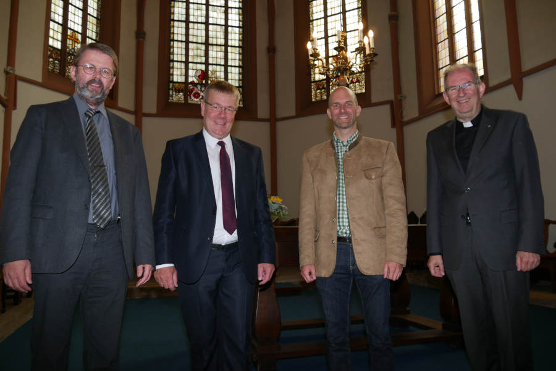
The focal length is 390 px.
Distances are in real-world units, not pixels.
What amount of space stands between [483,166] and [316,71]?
880 centimetres

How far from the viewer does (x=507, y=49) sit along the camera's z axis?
6.44 metres

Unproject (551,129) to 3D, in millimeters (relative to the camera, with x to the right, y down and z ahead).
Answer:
(3995, -820, 5688)

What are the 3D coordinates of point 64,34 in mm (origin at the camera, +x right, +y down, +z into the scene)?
(-4416, -3119, 8070)

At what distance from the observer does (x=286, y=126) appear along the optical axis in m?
10.1

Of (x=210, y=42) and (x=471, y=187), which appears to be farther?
(x=210, y=42)

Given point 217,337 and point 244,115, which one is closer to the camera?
point 217,337

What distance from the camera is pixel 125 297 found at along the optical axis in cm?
164

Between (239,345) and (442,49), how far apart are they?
840 cm

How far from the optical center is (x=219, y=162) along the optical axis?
6.36ft

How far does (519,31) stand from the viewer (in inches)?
246

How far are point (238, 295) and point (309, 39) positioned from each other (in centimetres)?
928

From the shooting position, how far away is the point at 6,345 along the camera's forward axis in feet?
10.4

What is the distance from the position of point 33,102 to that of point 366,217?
716 cm

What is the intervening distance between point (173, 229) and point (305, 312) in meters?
3.00

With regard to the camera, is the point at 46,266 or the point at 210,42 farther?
the point at 210,42

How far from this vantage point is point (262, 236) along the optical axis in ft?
6.51

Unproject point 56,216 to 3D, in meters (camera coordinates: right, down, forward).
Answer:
(-0.84, 0.12, 1.48)

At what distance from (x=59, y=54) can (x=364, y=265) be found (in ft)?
27.4

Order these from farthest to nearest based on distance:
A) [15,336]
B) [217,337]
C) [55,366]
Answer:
[15,336] > [217,337] > [55,366]

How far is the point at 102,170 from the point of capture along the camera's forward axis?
1.62 meters

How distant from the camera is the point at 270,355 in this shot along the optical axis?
259 cm

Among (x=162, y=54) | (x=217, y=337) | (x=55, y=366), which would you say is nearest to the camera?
(x=55, y=366)
